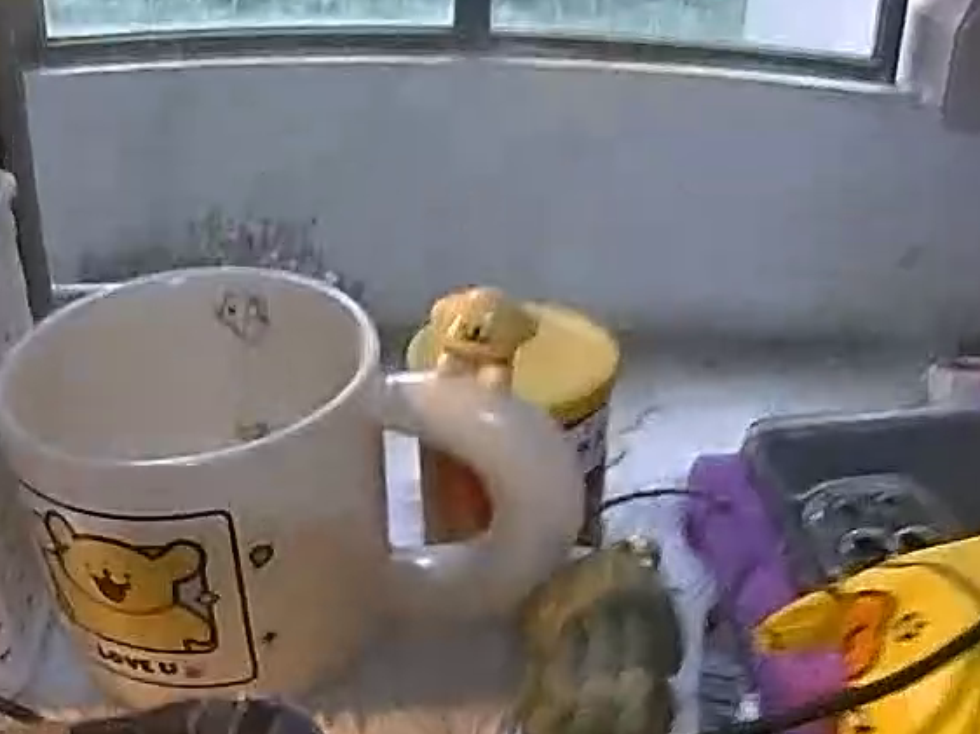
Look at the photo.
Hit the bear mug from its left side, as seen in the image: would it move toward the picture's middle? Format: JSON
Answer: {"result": "yes"}
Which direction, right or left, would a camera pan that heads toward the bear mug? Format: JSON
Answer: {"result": "left"}
